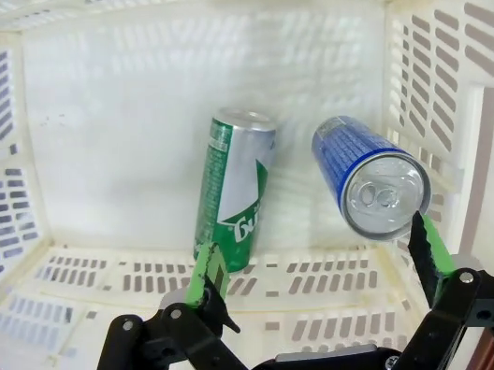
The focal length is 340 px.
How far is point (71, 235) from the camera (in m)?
0.309
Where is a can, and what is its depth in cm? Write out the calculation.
Position in the image: (239, 157)
Edge pixels: (201, 184), (262, 194)
Size in the image = sqrt((262 - 201)^2 + (194 - 184)^2) = 62 px
Physical size: about 4.9 cm
Depth = focal length * physical size / size in the image = 340 * 4.9 / 62 = 26.9 cm
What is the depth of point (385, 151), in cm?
17.4
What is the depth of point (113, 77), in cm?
27.0
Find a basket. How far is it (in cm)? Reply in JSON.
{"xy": [435, 33], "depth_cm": 19.1}
